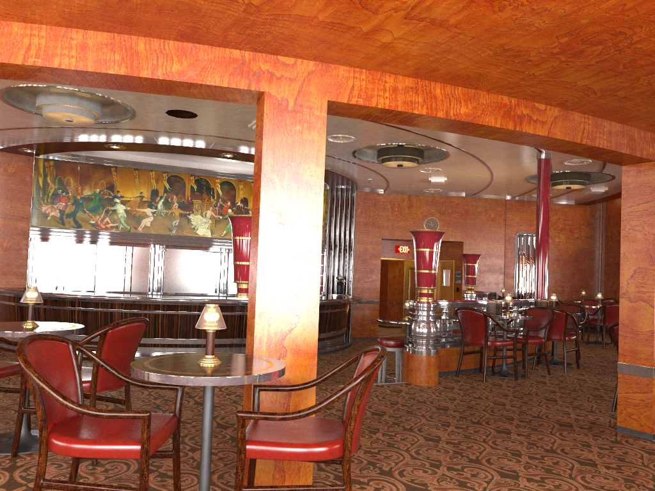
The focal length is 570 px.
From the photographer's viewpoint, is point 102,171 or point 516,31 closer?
point 516,31

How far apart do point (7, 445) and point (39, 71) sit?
2.21m

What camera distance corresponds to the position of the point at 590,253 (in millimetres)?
14570

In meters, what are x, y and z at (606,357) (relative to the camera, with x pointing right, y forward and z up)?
(4.33, 8.79, -1.62)

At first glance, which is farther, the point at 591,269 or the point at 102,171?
the point at 591,269

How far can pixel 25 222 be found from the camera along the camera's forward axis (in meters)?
10.7

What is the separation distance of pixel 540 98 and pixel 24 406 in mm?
3574

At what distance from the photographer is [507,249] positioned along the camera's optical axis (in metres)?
14.0

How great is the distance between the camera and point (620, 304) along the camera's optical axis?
4380 mm

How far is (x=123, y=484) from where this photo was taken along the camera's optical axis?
2.91m

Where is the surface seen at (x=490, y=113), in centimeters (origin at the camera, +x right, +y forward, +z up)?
(98, 342, 84)

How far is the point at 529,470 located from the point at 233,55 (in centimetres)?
289

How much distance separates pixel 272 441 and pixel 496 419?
114 inches

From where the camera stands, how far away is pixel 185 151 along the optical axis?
981 cm

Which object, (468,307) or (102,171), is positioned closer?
(468,307)

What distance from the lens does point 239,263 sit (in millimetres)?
5165

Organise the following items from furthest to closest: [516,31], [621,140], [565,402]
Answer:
[565,402]
[621,140]
[516,31]

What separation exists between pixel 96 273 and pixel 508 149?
8027mm

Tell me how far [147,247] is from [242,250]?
7.46 m

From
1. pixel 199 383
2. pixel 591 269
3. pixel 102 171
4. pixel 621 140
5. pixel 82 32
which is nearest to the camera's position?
pixel 199 383

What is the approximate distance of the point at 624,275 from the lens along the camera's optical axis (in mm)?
4365

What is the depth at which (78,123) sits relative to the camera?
25.2 ft

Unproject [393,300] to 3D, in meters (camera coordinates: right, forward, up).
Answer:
(1.95, 16.91, -1.41)
